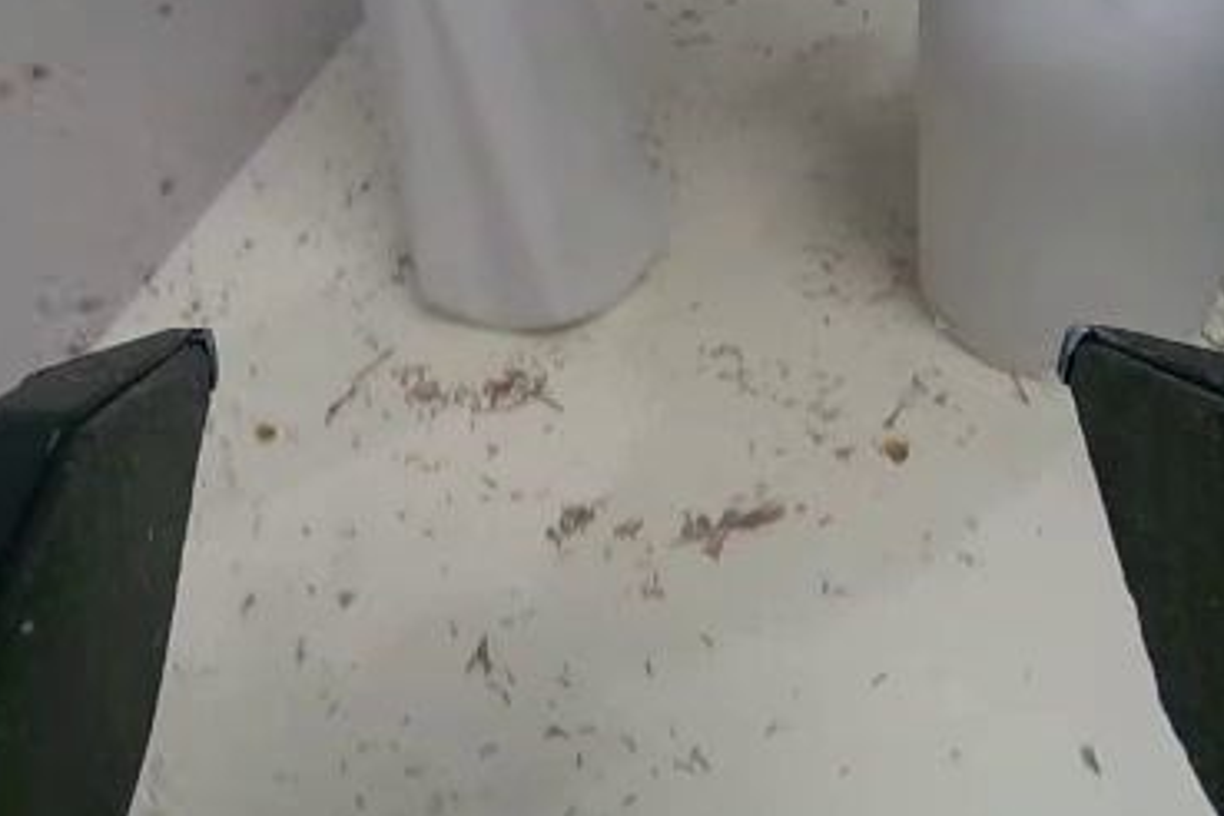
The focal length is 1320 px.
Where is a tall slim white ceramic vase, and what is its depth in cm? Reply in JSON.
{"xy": [529, 190], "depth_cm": 33.5}
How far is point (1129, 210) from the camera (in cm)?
27.9
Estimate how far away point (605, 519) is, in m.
0.331
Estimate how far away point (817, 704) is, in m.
0.286
